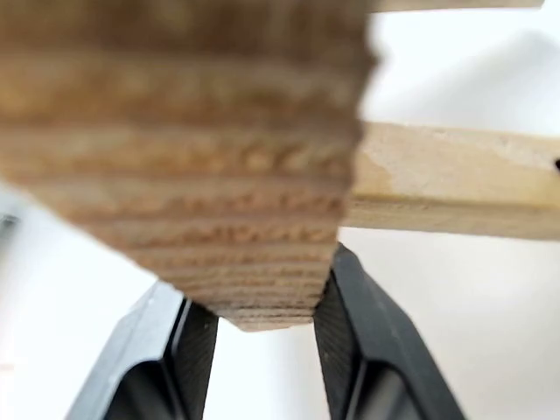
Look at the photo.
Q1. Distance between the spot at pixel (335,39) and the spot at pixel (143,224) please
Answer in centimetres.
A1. 4.2 centimetres

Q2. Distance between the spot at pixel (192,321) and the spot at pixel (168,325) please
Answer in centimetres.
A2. 0.6 centimetres

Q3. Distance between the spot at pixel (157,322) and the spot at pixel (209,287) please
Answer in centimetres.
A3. 1.4 centimetres

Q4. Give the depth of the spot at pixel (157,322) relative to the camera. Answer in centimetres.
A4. 6.1 centimetres

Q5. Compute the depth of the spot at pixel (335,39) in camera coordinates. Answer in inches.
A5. 1.3 inches

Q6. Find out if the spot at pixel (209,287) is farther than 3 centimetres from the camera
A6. Yes

